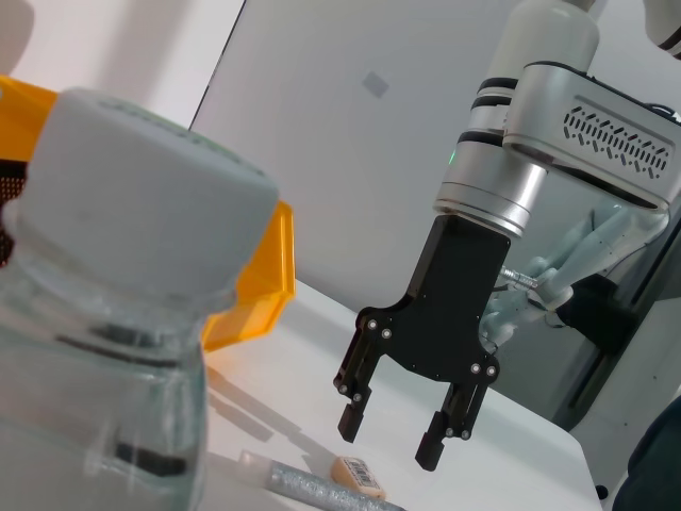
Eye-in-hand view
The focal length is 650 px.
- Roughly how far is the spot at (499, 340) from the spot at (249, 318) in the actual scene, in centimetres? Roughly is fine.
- Approximately 158 centimetres
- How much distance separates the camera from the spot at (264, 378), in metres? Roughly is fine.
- Approximately 0.49 metres
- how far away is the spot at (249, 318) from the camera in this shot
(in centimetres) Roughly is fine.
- Approximately 44 centimetres
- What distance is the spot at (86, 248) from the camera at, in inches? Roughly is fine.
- Approximately 3 inches
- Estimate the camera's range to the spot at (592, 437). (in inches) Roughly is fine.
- Approximately 76 inches
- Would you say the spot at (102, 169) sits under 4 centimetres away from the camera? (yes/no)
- No
